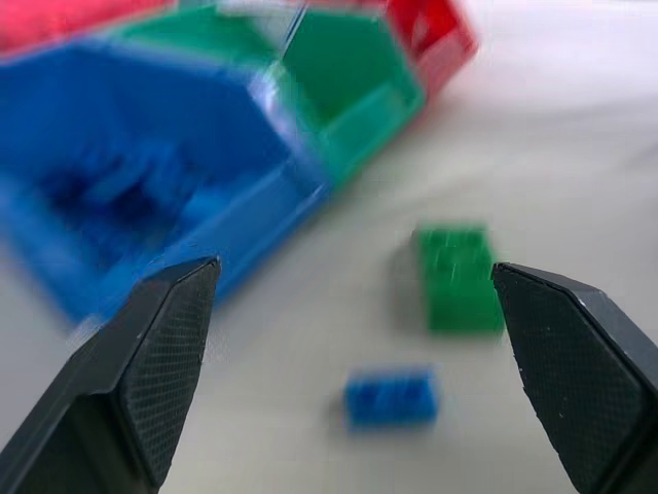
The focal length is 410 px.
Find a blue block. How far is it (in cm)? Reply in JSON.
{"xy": [392, 398], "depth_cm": 14.2}
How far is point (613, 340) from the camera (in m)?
0.063
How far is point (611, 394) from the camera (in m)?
0.062
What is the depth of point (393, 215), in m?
0.239
